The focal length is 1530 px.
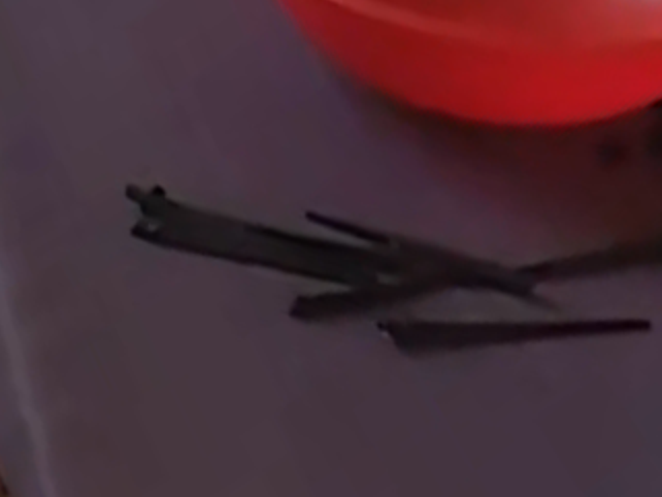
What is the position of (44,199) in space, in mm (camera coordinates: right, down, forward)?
(-113, -20, 598)

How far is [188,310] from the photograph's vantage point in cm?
56.1

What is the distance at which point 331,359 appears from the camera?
1.815 ft

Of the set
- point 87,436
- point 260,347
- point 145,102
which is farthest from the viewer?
point 145,102

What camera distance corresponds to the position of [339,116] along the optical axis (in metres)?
0.648

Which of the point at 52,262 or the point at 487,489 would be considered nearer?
the point at 487,489

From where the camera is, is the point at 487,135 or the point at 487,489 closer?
the point at 487,489

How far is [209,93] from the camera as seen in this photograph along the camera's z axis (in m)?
0.632

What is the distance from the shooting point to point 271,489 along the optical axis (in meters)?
0.497

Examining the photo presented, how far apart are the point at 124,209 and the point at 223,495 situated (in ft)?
0.509

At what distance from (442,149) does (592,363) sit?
0.134 metres

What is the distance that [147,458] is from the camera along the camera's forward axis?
498 millimetres

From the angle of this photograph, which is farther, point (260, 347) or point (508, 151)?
point (508, 151)

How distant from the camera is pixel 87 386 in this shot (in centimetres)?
52.2

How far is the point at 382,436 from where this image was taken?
0.522 meters

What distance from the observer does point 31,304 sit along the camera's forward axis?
1.819 ft

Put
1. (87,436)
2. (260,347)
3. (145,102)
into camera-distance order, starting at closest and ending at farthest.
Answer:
(87,436) < (260,347) < (145,102)

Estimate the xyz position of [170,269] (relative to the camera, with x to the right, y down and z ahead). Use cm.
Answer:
(-6.1, 0.8, 58.0)

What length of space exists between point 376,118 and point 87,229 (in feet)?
0.454

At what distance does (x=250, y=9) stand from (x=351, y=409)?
19.3 cm

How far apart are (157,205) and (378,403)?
134 millimetres

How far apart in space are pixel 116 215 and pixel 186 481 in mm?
145

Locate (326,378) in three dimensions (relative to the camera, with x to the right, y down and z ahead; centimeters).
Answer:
(-0.2, 4.6, 54.5)
